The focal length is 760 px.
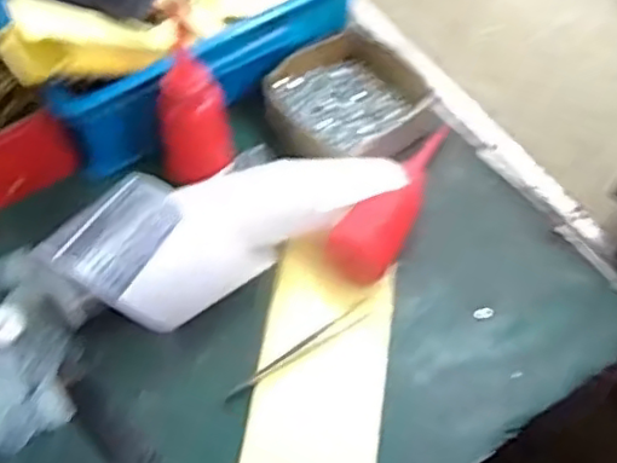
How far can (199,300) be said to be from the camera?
1.741 ft

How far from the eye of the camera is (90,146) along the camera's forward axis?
1.976 ft

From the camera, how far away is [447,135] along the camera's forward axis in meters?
0.636

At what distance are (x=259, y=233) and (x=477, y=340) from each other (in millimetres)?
173

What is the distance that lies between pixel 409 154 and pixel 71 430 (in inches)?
12.99

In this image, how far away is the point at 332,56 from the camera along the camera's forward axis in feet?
2.174

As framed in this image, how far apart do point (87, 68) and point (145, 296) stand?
173 millimetres

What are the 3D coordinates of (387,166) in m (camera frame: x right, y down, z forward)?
(0.060, -0.049, 0.573)

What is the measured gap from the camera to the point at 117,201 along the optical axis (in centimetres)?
51.4

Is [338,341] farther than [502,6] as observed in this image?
No

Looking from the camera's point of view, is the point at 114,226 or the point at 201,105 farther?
the point at 201,105

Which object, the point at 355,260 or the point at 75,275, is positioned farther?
the point at 355,260

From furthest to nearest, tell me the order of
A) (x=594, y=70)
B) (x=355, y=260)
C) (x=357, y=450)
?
1. (x=594, y=70)
2. (x=355, y=260)
3. (x=357, y=450)

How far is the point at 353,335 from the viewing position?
538mm

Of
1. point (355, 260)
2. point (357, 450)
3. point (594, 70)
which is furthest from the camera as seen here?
point (594, 70)

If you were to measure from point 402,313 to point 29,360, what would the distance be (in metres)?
0.263

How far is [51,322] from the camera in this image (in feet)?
1.783

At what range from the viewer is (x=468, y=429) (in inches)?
19.55

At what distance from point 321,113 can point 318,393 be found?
0.241 metres

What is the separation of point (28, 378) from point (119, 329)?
67mm

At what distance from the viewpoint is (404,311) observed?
0.553 metres

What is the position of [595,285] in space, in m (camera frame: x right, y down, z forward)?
(0.213, 0.040, 0.548)

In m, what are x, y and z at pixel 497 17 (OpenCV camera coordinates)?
(0.197, -0.222, 0.780)
